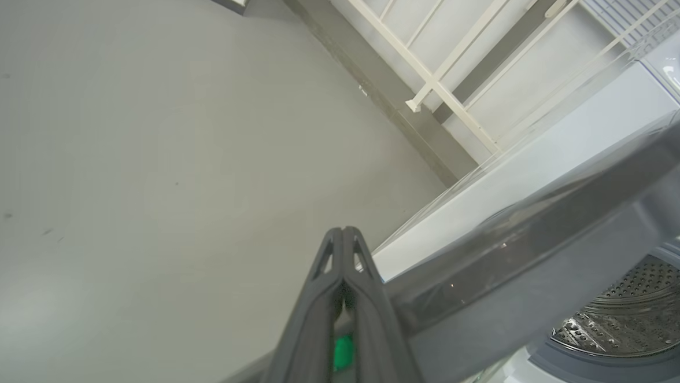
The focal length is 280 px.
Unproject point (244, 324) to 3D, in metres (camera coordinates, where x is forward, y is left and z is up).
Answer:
(0.625, 0.211, -0.295)

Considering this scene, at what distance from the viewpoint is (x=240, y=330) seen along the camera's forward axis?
0.614 m

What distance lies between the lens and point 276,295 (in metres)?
0.695

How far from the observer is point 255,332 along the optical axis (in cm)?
62.8

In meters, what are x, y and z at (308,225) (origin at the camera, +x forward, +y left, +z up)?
(0.822, 0.090, -0.099)

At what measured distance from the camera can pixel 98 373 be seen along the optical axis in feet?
1.501

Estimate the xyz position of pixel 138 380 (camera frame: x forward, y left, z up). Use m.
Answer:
(0.481, 0.352, -0.332)

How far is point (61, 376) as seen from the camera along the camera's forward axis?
0.430m

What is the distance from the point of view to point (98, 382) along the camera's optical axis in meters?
0.450

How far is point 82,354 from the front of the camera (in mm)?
460

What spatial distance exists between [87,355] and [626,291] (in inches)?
35.13

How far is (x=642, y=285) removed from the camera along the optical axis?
405 mm

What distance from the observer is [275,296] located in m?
0.692
